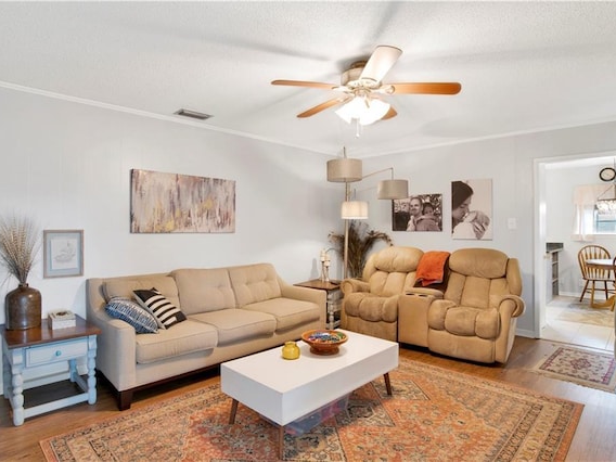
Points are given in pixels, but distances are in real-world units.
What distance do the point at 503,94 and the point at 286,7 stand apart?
7.38 ft

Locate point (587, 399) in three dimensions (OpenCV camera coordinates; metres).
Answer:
(2.09, 1.27, 3.01)

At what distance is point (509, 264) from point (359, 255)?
2.14m

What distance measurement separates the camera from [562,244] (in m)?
7.24

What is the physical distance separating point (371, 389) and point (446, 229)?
279 centimetres

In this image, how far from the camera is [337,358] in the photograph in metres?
2.70

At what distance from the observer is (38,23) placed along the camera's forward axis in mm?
2117

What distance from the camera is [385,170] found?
5.75 metres

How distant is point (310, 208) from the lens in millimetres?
5572

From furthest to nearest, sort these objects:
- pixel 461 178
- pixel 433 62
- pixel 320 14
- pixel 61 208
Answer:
pixel 461 178, pixel 61 208, pixel 433 62, pixel 320 14

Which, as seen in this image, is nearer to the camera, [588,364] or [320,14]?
[320,14]

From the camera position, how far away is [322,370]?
2476 mm

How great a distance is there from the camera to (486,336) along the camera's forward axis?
3.67 metres

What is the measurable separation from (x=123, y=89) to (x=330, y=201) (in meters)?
3.42

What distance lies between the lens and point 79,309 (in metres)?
3.32

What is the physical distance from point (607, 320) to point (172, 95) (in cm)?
615

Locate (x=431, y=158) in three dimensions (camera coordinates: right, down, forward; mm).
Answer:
(1658, -975, 5332)

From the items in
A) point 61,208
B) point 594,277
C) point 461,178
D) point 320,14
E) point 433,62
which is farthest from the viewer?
point 594,277

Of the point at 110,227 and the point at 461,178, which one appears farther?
the point at 461,178

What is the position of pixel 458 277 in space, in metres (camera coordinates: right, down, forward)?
(1.70, 0.52, 4.50)

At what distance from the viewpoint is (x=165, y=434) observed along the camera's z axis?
2.42m

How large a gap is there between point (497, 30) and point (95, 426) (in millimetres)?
3477

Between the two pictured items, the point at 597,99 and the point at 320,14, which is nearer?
the point at 320,14
